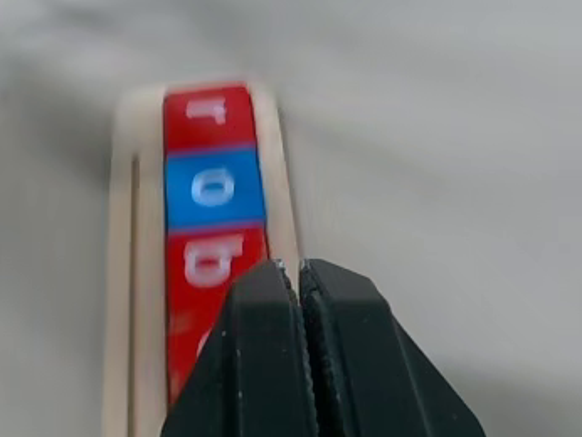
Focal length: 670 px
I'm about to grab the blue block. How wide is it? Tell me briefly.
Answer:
Maybe 3cm.
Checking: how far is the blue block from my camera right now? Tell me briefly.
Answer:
Close to 22cm.
